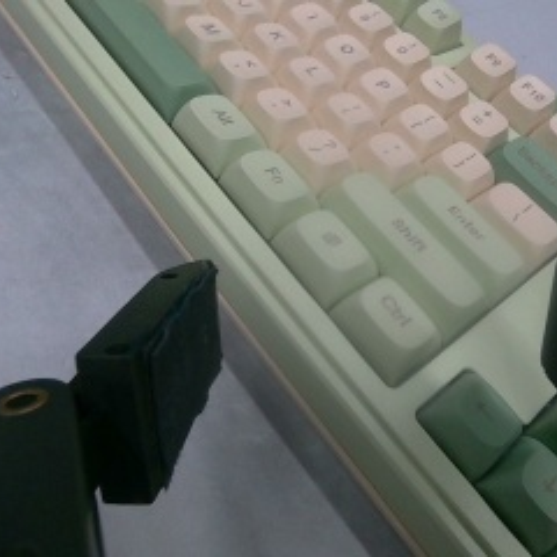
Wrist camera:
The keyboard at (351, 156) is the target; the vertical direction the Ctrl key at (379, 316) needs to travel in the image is up.
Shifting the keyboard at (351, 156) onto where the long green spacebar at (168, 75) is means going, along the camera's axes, 5.1 cm left, 2.2 cm up and 0.4 cm back.
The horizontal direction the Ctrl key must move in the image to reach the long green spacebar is left.
